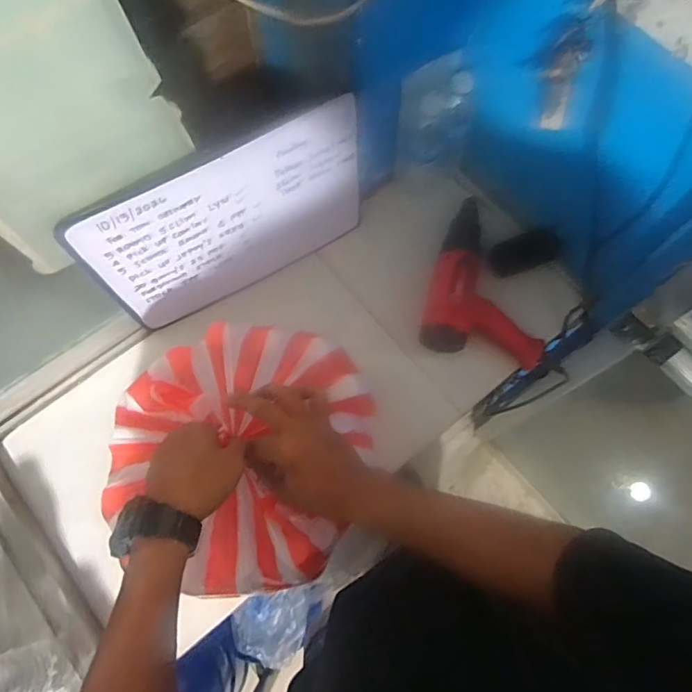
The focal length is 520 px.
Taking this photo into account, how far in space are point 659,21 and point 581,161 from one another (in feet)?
0.63

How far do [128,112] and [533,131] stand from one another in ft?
1.77

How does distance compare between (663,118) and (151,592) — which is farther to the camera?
(663,118)

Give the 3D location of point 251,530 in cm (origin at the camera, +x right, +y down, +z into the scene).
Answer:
(-9.9, 19.3, 54.4)

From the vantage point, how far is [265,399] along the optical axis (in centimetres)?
53.0

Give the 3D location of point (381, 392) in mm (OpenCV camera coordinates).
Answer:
(58, 77, 853)

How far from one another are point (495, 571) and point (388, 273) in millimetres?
547

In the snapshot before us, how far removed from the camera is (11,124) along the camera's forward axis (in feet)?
1.51

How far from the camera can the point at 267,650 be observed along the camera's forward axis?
1031 mm

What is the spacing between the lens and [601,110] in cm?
62.7

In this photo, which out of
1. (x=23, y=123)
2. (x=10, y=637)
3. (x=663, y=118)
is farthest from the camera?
(x=10, y=637)

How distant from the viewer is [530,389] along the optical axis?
1.20 metres

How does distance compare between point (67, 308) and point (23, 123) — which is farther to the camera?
point (67, 308)

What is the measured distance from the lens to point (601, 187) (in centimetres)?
68.9

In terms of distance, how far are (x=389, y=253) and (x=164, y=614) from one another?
25.67 inches

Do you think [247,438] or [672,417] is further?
[672,417]

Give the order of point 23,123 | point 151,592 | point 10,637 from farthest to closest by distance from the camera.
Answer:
point 10,637 → point 23,123 → point 151,592

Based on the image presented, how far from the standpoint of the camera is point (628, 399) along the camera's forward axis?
1477 millimetres

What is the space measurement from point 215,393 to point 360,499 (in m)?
0.20

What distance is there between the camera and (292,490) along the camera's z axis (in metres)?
0.51

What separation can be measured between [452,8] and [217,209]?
1.377ft

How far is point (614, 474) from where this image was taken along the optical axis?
1566 mm

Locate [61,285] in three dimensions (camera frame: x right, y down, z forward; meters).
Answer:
(-0.407, -0.087, 0.743)
